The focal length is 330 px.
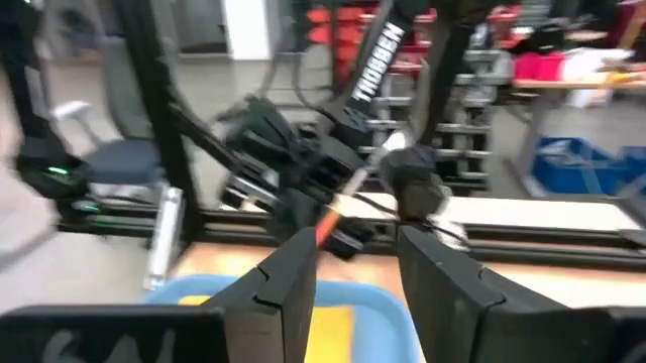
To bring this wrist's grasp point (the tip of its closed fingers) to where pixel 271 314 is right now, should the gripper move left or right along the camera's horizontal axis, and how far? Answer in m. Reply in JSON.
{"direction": "left", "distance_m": 0.019}

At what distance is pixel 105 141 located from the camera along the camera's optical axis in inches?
77.63

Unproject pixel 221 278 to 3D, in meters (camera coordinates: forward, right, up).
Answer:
(0.450, -0.142, -0.132)

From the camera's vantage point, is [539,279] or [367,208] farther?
[367,208]

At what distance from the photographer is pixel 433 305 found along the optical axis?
78 millimetres

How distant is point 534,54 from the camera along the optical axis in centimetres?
179.9

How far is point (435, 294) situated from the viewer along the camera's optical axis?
0.077 meters

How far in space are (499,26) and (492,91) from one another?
13.14 inches

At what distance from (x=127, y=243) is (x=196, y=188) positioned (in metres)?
1.702

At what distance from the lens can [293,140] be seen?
0.392m

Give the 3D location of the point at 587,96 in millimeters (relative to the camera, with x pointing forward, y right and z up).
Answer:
(3572, 2916, 966)

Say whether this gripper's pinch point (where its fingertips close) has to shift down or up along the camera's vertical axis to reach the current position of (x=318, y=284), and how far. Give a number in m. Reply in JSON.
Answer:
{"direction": "down", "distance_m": 0.117}

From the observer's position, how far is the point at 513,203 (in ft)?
2.018

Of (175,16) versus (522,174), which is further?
(175,16)

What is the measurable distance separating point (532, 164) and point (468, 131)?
770 mm

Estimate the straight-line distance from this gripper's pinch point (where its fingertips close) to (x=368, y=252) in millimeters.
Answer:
421

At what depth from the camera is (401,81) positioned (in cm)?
194.9

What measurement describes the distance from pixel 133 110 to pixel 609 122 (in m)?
4.046

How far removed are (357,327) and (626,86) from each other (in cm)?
211.3

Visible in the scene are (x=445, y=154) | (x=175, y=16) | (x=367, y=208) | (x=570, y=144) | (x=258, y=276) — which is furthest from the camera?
(x=175, y=16)

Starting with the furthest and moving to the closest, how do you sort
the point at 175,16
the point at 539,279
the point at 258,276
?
the point at 175,16 > the point at 539,279 > the point at 258,276

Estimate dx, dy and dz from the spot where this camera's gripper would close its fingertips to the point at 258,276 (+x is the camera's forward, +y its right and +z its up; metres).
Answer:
(-0.040, -0.024, -0.001)

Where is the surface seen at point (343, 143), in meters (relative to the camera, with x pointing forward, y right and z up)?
(0.391, 0.023, 0.048)

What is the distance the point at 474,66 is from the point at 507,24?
250mm

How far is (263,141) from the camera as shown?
0.380 metres

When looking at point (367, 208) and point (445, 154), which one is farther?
point (445, 154)

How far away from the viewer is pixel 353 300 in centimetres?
42.8
